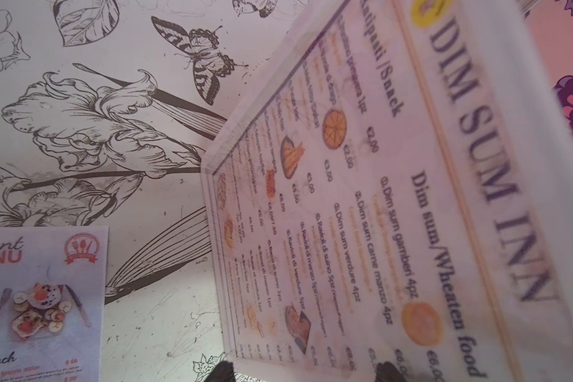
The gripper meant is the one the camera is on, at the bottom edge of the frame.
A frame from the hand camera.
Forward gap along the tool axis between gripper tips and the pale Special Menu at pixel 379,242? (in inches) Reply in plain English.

The pale Special Menu at pixel 379,242 lies ahead of the gripper tips, along the gripper axis, by 1.0 in.

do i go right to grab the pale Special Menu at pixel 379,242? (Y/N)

Y

